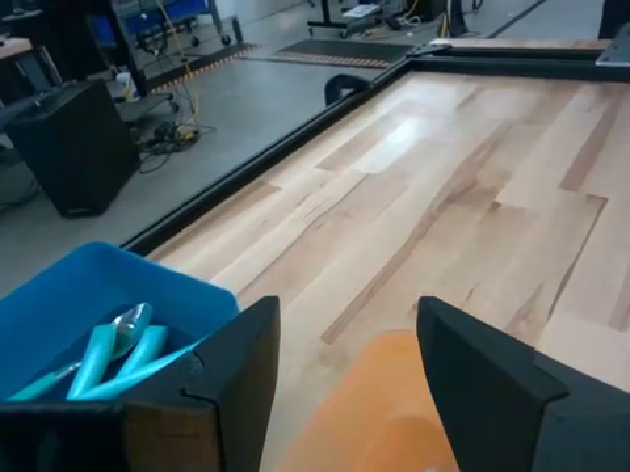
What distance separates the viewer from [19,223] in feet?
7.710

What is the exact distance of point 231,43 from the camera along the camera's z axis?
14.952ft

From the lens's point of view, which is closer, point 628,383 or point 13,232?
point 628,383

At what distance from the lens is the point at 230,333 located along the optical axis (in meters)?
0.081

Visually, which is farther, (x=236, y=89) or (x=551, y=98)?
(x=236, y=89)

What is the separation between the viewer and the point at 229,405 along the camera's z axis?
2.48 inches

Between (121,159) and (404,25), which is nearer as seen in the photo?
(121,159)

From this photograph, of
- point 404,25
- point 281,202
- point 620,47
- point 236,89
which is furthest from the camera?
point 404,25

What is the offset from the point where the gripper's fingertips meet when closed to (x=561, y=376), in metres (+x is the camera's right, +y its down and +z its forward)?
(0.029, 0.002, -0.044)

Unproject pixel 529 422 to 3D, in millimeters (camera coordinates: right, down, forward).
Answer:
(31, 27, 61)

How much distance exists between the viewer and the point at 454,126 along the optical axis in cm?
55.1

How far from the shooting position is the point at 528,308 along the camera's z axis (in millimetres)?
307

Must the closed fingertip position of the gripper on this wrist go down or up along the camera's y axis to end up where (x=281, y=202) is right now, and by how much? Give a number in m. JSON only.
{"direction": "up", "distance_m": 0.058}

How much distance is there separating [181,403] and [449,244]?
0.349 m

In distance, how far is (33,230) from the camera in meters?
2.252

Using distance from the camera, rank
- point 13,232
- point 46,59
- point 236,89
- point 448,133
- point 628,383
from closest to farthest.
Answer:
point 628,383 → point 448,133 → point 13,232 → point 46,59 → point 236,89

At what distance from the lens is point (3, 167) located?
249.7 centimetres

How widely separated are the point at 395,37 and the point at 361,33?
45.2 centimetres

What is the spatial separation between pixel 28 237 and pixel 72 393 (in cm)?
232.6

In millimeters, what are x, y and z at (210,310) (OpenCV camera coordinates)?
(-74, 53, 300)

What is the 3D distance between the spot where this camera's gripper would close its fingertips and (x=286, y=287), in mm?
264

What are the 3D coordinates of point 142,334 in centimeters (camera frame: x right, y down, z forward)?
(-13.8, 7.9, 33.7)

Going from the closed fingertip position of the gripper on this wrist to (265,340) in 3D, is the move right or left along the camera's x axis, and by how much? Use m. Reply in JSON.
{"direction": "left", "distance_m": 0.019}

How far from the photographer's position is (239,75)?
3827 millimetres

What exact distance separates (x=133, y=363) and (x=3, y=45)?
261.3 cm

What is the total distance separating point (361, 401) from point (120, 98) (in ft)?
11.800

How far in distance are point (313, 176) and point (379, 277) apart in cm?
19.7
